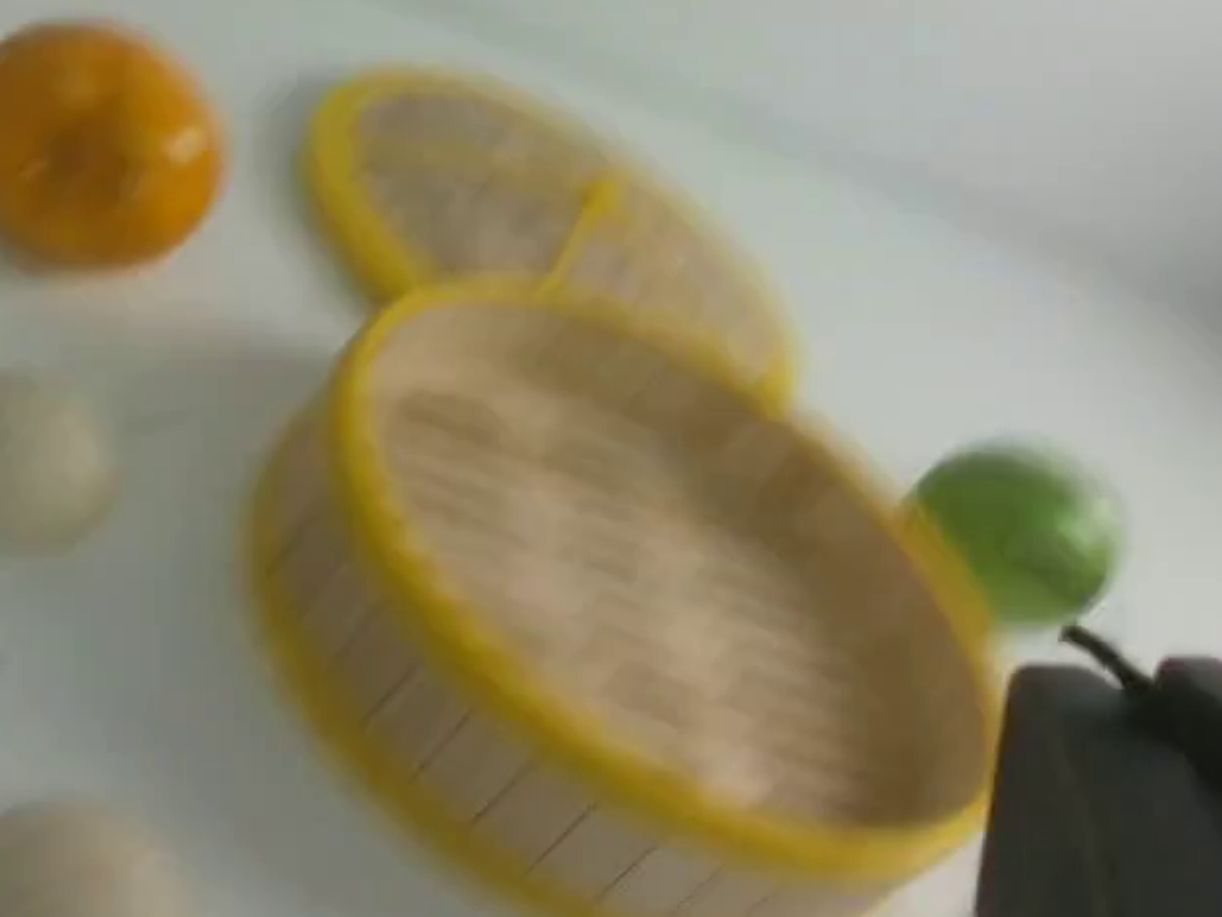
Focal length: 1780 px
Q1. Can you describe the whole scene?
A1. An open, empty round basket sits on a pale surface with what looks like its lid lying behind it. An orange round item and two pale round items are on the left, and a green round item is on the right. Part of a dark gripper shows in the lower right corner.

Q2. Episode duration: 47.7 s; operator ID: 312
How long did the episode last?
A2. 47.7 s

Q3. Would you mind estimating how wide the basket at pixel [543, 721] is? Measure in millimetres. Reply in plain English.
A3. The real width of the basket at pixel [543, 721] is roughly 191mm.

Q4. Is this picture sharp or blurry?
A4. Blurry, as if from motion

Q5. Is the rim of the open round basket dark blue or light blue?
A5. Yellow

